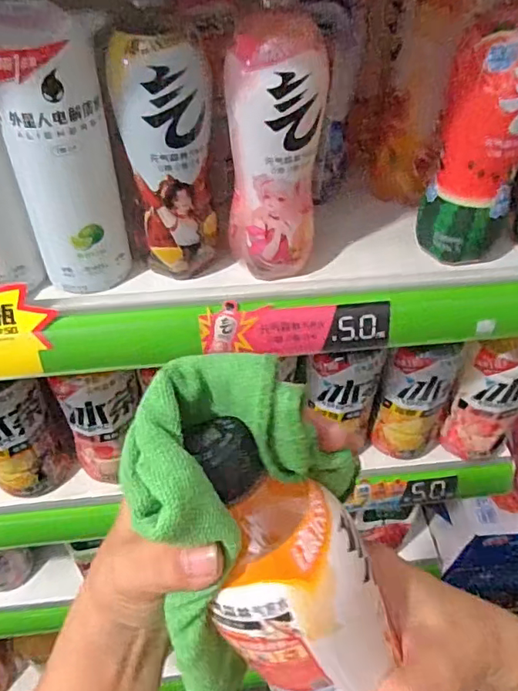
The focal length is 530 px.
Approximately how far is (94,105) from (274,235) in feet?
0.48

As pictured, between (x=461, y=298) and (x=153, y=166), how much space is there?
28.8cm

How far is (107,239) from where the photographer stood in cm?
38.8

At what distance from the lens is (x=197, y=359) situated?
0.18 meters

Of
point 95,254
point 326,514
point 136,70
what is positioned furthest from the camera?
point 95,254

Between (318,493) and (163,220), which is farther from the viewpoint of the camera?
(163,220)

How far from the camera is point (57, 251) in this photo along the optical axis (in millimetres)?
386

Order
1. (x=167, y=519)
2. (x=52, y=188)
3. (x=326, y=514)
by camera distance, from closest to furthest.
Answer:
(x=167, y=519)
(x=326, y=514)
(x=52, y=188)

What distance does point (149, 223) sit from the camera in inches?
15.34

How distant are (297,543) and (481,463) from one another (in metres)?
0.54

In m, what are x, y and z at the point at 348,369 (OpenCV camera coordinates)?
(0.092, 0.024, 0.544)

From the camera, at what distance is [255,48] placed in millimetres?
318

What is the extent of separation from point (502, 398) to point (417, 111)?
315 mm

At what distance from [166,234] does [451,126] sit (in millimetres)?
220

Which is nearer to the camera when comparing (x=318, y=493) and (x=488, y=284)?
(x=318, y=493)

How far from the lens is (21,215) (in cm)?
37.6

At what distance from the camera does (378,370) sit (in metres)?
0.56

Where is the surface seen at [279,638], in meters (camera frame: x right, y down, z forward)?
(0.007, 0.102, 0.184)

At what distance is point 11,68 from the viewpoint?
29.9 cm

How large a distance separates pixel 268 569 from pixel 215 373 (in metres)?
0.07

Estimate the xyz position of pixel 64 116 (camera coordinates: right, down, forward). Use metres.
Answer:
(-0.120, -0.141, 0.322)

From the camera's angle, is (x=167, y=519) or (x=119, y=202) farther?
(x=119, y=202)

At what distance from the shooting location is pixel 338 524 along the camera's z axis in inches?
7.74
